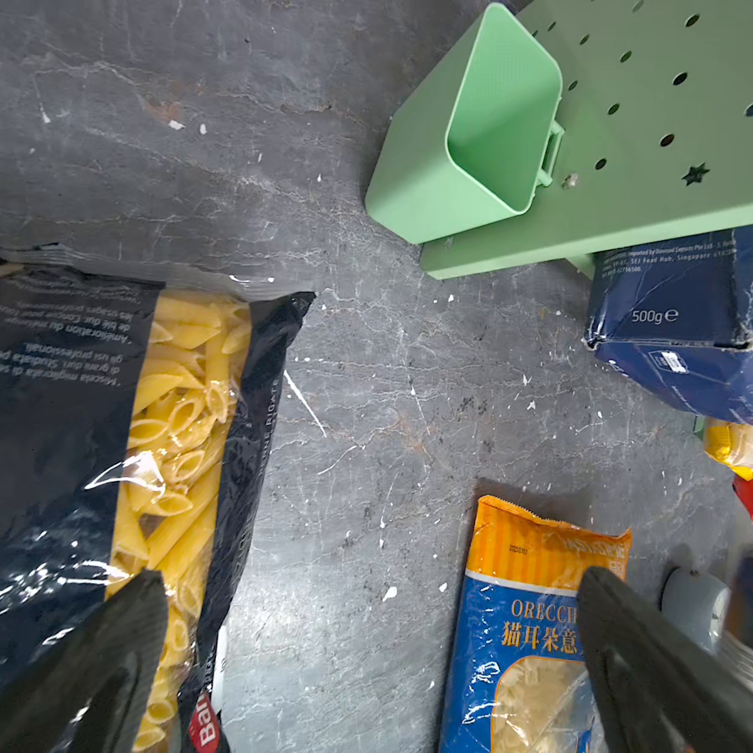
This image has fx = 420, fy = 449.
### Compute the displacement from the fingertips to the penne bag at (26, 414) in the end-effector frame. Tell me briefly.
Head 11.1 centimetres left, 1.1 centimetres up and 5.4 centimetres forward.

